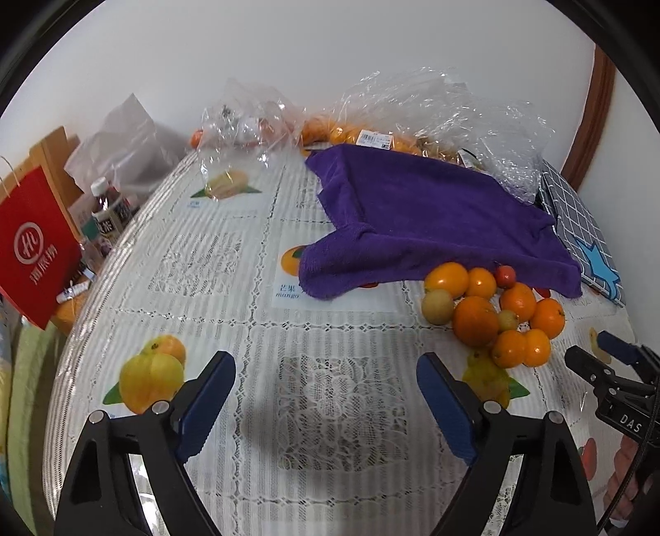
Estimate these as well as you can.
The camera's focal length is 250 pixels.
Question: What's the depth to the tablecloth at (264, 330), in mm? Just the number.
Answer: 171

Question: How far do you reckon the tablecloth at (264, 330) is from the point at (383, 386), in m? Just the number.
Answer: 0.089

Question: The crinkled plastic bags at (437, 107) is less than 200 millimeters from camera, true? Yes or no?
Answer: no

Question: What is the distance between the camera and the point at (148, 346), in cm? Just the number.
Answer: 15.0

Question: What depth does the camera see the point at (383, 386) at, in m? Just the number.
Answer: 0.154

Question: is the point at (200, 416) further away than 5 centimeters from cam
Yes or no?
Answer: yes

